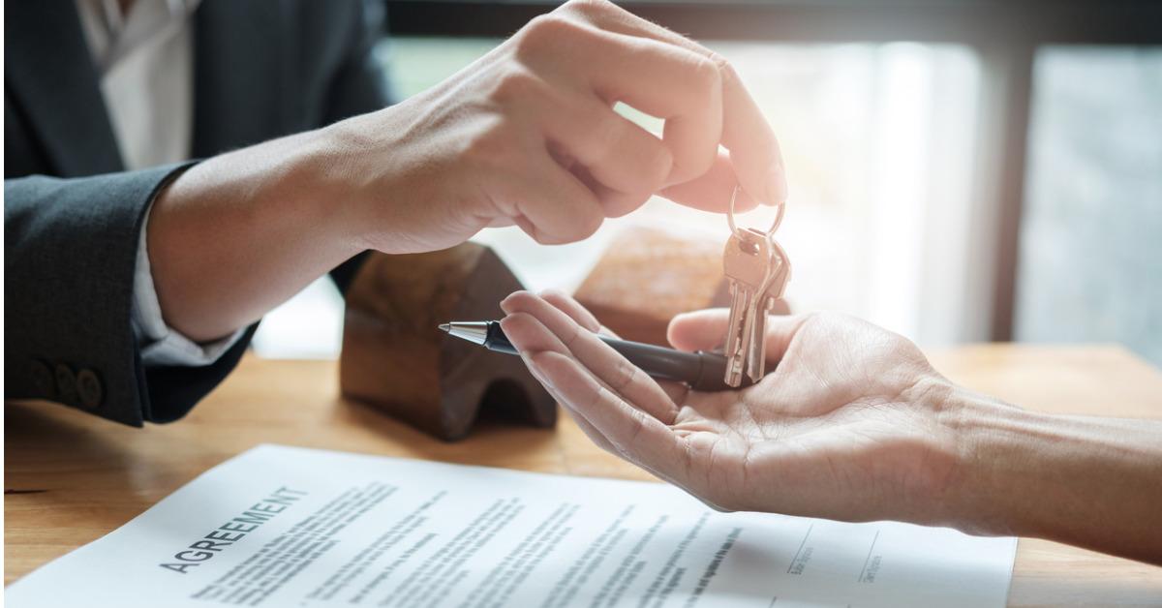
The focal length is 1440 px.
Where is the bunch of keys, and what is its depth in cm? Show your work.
Pixel: (750, 293)
Opposite edges: (737, 186), (742, 383)
Span in pixels = √((742 − 737)² + (383 − 186)²) = 197 px
True span ≈ 7.5 cm
Distance = focal length × true span ÷ span in pixels = 1440 × 7.5 ÷ 197 = 54.8 cm
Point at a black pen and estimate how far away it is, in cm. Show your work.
Pixel: (632, 351)
Opposite edges: (440, 325), (746, 380)
Span in pixels = √((746 − 440)² + (380 − 325)²) = 311 px
True span ≈ 12.0 cm
Distance = focal length × true span ÷ span in pixels = 1440 × 12.0 ÷ 311 = 55.6 cm
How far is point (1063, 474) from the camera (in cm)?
47.1
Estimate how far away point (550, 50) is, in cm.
50.4
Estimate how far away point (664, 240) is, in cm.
69.0
